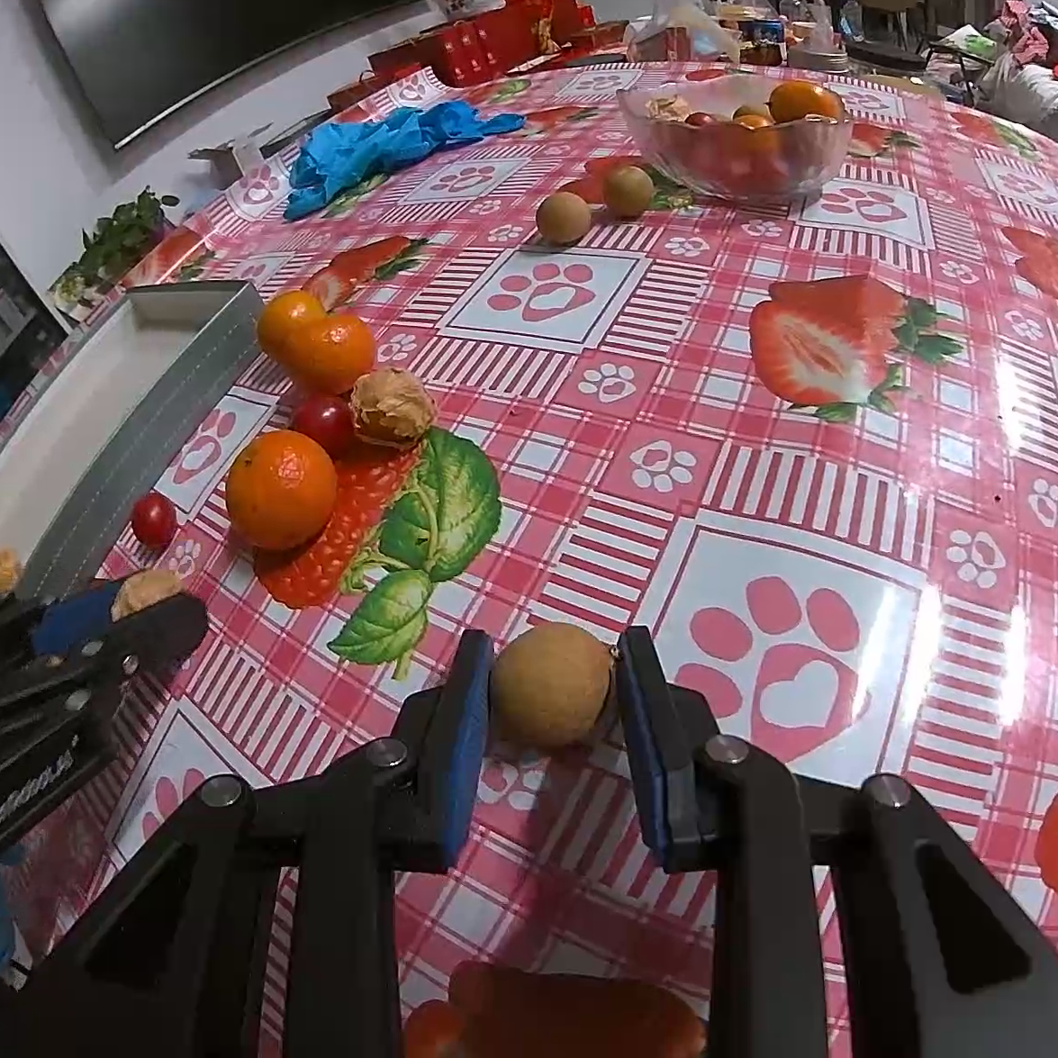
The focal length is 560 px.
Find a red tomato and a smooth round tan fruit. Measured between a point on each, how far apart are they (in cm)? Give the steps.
Red tomato: pixel (322, 415), depth ≈ 18.2 cm
Smooth round tan fruit: pixel (553, 674), depth ≈ 10.7 cm
Gap in the image plane ≈ 10.4 cm
Depth gap = 18.2 - 10.7 = 7.5 cm
Total distance = √(gap in the image plane² + depth gap²) = √(10.4² + 7.5²) = 12.8 cm
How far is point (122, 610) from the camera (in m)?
0.14
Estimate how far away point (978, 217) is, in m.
0.20
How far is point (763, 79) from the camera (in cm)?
24.7
